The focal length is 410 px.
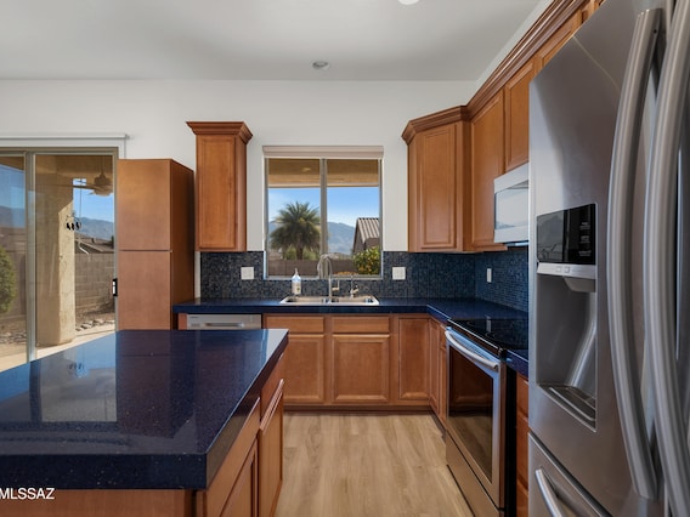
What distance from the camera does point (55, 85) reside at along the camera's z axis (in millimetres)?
3602

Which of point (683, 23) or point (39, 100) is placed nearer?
point (683, 23)

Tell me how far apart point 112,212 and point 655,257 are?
13.1 feet

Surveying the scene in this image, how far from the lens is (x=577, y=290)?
3.24 feet

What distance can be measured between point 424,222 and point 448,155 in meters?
0.55

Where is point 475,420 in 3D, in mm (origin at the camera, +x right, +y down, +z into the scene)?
(620, 771, 1946)

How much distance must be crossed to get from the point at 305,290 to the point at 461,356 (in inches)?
72.5

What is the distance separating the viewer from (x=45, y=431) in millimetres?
788

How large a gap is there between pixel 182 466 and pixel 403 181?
3.26m

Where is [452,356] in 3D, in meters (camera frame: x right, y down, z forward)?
(0.59, 0.53, 2.23)

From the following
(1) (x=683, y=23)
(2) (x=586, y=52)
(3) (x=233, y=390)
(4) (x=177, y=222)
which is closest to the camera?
(1) (x=683, y=23)

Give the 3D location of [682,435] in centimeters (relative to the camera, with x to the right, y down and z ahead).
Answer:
(46, 24, 56)

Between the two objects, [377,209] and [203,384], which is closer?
[203,384]

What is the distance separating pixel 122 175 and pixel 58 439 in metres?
2.81

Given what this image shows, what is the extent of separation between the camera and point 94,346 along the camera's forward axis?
1.55m

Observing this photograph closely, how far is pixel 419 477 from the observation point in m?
2.33

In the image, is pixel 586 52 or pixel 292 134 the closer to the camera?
pixel 586 52

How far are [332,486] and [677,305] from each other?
81.9 inches

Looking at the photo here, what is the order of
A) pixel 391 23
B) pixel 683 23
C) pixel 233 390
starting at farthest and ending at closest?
pixel 391 23, pixel 233 390, pixel 683 23

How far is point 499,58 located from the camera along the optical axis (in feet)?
10.5

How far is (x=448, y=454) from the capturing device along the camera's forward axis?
7.85 feet

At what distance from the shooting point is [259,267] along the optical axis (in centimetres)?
367

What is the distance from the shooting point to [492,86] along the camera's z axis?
2579mm
